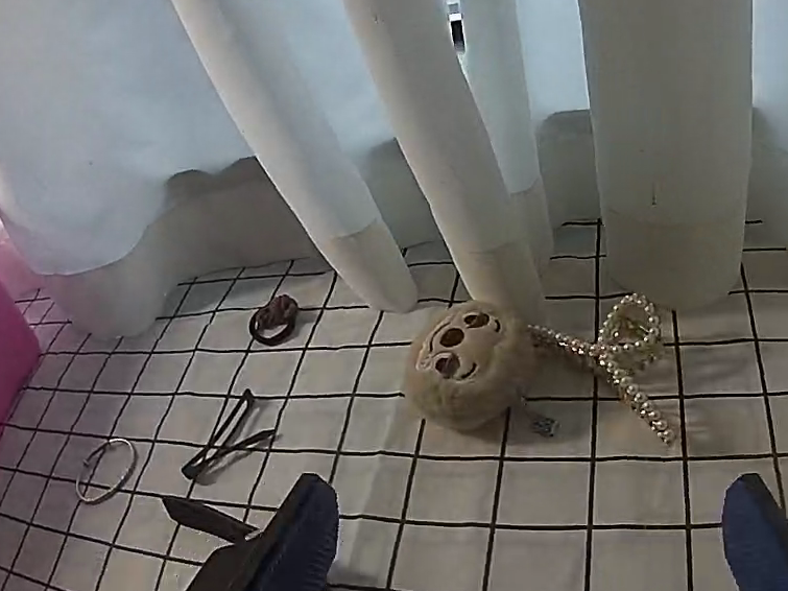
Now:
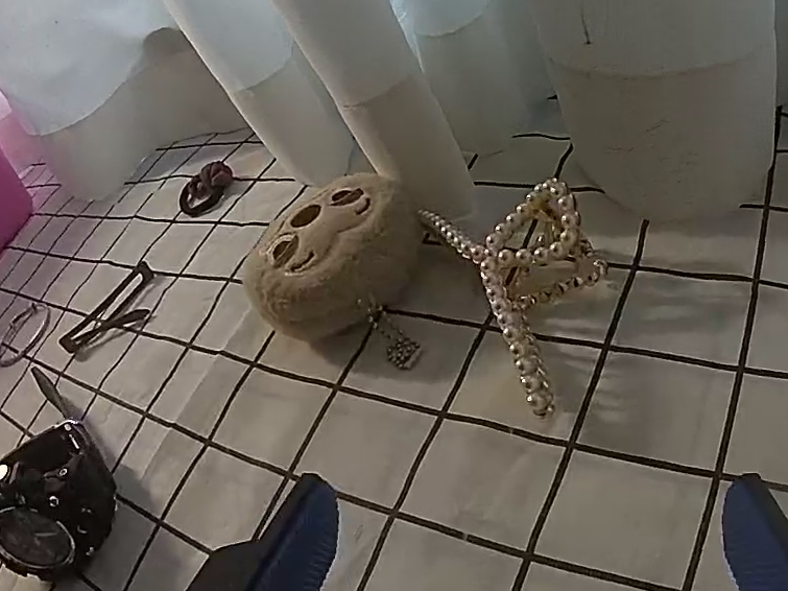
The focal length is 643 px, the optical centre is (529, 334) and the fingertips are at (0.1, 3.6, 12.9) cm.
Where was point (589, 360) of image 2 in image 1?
[674, 407]
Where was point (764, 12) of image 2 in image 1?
[750, 168]
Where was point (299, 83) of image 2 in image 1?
[381, 229]
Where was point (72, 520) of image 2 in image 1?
out of view
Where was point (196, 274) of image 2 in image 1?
[308, 394]
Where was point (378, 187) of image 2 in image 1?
[498, 311]
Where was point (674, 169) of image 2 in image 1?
[696, 276]
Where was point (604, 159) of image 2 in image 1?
[644, 273]
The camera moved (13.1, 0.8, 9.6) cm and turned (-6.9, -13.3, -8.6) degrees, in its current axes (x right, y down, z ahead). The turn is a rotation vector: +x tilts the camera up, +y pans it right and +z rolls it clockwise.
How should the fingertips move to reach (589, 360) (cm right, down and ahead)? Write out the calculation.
In image 1: (674, 407)
Lens distortion: small
Corrected for the turn = (674, 407) rotated by (6.9, 13.3, 8.6) degrees = (832, 366)
Disparity in x = 832 - 589 = 243 px
Pixels from centre = 832 - 529 = 303 px
Depth = (focal length * move right - pixels from centre * move ahead) / disparity = (643 * 13.1 - 303 * 9.6) / 243 = (8423.3 - 2908.8) / 243 = 5514.5 / 243 = 22.7 cm
Right of the camera = (x - centre x) * depth / focal length = (589 - 529) * 22.7 / 643 = 2.1 cm
Down from the camera = (y - centre y) * depth / focal length = (360 - 334) * 22.7 / 643 = 0.9 cm
Offset = (right, down, depth) - fingertips = (2.1, 0.9, 22.7) - (0.1, 3.6, 12.9) = (2.0, -2.7, 9.8) cm
If I closed now, would that point be between the fingertips? no
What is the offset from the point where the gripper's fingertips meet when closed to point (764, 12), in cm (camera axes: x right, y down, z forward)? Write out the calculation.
In image 1: (750, 168)
Lens distortion: large, but it mostly cancels out here
Corrected for the turn = (750, 168) rotated by (6.9, 13.3, 8.6) degrees = (982, 109)
Disparity in x = 982 - 764 = 218 px
Pixels from centre = 982 - 529 = 453 px
Depth = (focal length * move right - pixels from centre * move ahead) / disparity = (643 * 13.1 - 453 * 9.6) / 218 = (8423.3 - 4348.8) / 218 = 4074.5 / 218 = 18.7 cm
Right of the camera ≈ 7.9 cm
Down from the camera ≈ -10.9 cm
Offset = (right, down, depth) - fingertips = (7.9, -10.9, 18.7) - (0.1, 3.6, 12.9) = (7.8, -14.5, 5.8) cm
If I closed now, would that point be between the fingertips? no
